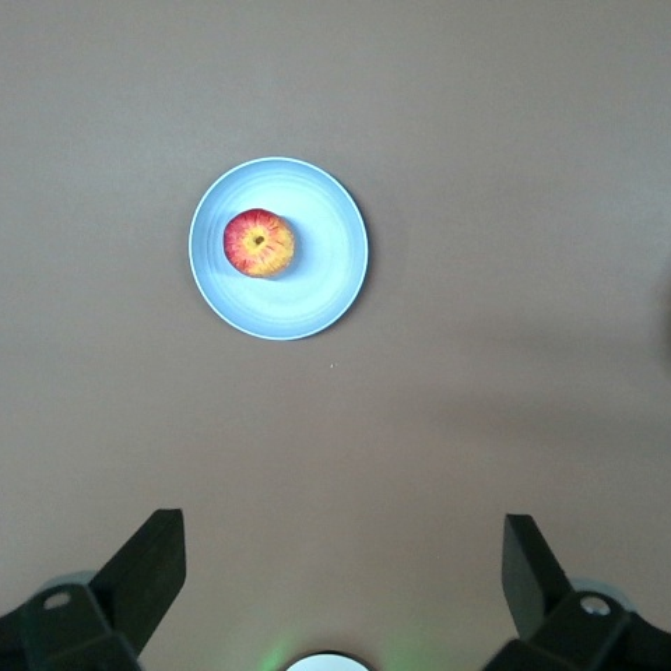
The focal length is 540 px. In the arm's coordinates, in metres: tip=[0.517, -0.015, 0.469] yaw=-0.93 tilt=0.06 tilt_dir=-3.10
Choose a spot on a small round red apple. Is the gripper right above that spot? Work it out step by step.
Small round red apple: pixel (257, 238)
Where the gripper would land: (384, 338)
Offset right in the image ≈ -0.128 m
Offset up in the image ≈ 0.115 m
Image right, in the arm's axes = (cos(yaw), sin(yaw)) = (cos(-0.93), sin(-0.93)) = (0.598, -0.802)
Image up, in the arm's axes = (-sin(yaw), cos(yaw)) = (0.802, 0.598)
Move = offset right * image right + offset up * image up = -0.128 * (0.598, -0.802) + 0.115 * (0.802, 0.598) = (0.016, 0.171) m
Target = tip + move = (0.517, -0.015) + (0.016, 0.171) = (0.533, 0.156) m
Length of the move = sqrt(0.016^2 + 0.171^2) = 0.172 m
Lined up (within 0.02 m)? 0.172 >= 0.02, so no
